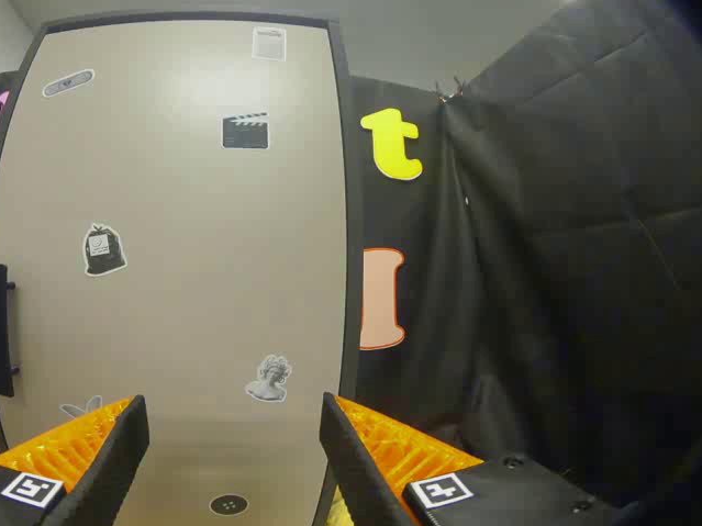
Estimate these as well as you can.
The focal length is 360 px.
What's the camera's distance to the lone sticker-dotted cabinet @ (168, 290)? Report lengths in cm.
approx. 27.9 cm
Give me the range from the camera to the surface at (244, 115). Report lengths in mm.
approx. 309 mm
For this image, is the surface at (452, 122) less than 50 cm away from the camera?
no
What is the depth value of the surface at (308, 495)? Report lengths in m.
approx. 0.321 m
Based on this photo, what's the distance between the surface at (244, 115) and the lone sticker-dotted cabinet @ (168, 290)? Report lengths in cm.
approx. 20.9 cm
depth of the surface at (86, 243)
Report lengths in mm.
approx. 251 mm
